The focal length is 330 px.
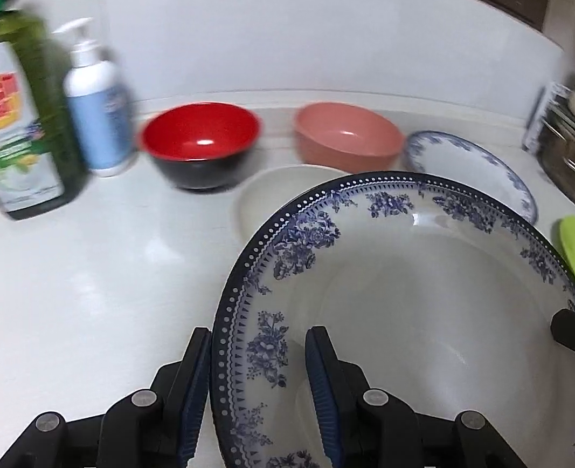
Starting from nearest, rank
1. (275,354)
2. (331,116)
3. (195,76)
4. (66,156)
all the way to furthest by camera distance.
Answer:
(275,354) → (66,156) → (195,76) → (331,116)

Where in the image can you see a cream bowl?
(279, 198)

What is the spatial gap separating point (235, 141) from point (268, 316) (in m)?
0.266

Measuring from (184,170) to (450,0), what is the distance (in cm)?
42.3

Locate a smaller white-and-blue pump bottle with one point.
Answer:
(98, 112)

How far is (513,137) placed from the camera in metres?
0.525

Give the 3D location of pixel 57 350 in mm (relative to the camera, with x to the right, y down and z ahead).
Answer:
(-172, 87, 194)

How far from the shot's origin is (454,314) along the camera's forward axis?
0.464 feet

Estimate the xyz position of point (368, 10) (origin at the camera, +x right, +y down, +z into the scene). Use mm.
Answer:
(106, -279, 337)

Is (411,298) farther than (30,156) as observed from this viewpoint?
No

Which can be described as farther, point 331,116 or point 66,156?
point 331,116

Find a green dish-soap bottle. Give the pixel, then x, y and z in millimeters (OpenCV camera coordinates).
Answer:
[14,123], at (-244, -106, 213)

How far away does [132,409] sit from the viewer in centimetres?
6.6

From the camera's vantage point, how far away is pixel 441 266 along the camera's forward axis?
15.7 cm

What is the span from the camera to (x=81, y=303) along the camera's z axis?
227 mm

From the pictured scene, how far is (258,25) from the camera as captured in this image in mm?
329

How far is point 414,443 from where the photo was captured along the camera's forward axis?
0.059m

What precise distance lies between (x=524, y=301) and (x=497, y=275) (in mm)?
23

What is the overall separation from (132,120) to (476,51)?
50.8 cm

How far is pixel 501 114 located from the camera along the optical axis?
0.499 meters
